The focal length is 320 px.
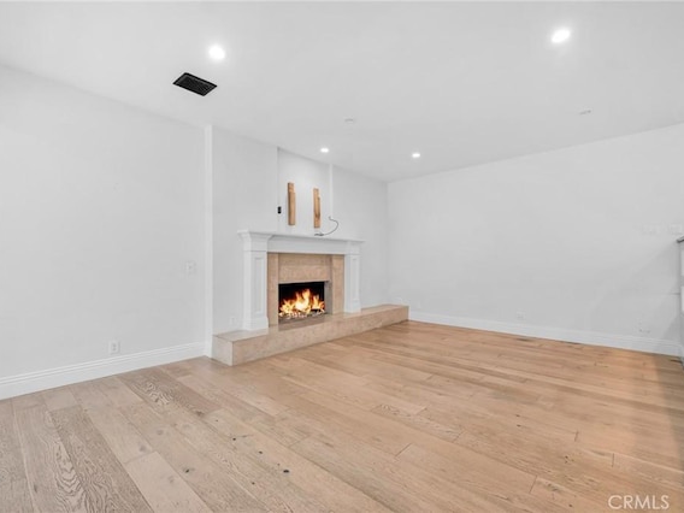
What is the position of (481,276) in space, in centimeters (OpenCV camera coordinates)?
(210, 29, 476)

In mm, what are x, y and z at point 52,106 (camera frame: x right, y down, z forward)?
(-2339, -1217, 2698)

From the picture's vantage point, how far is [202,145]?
356 cm

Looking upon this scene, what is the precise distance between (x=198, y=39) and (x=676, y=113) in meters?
4.36

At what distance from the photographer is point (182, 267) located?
341cm

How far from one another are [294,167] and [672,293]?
15.3ft

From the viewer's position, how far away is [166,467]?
1597 mm

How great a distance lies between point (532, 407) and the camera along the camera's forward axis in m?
2.17

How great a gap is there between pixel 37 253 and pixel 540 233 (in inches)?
209

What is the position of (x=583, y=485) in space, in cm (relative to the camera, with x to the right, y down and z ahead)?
(107, 101, 139)

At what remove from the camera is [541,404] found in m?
2.22

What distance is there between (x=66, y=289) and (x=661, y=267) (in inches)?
228

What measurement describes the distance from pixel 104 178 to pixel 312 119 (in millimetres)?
1985

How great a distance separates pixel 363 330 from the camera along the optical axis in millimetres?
4645

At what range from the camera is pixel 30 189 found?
2.59 meters

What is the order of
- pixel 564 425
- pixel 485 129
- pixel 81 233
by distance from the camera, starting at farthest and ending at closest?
pixel 485 129
pixel 81 233
pixel 564 425

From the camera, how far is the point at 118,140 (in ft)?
9.89

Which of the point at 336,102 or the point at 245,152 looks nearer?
the point at 336,102

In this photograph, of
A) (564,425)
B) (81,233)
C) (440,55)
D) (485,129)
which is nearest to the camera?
(564,425)

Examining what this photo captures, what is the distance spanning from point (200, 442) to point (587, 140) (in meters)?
4.84

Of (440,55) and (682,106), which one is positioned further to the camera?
(682,106)

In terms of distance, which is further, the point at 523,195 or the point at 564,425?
the point at 523,195

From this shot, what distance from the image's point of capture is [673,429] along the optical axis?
1.85 metres
